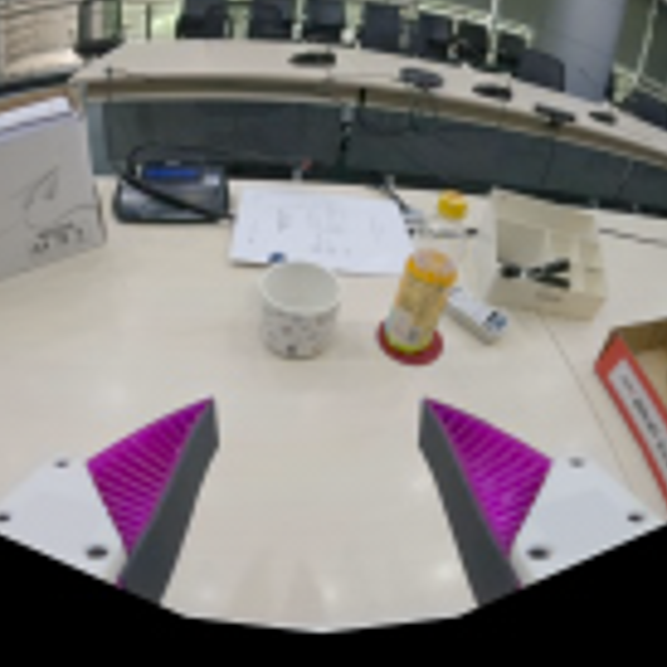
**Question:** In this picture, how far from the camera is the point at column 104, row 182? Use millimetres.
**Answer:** 726 millimetres.

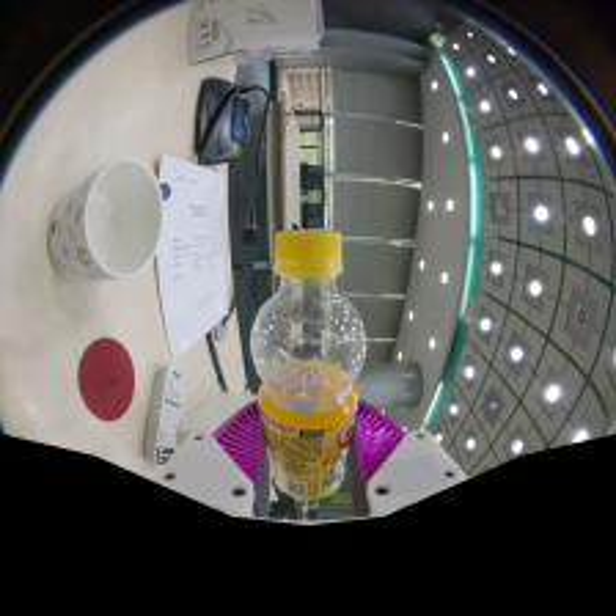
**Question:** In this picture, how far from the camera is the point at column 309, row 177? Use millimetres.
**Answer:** 3906 millimetres.

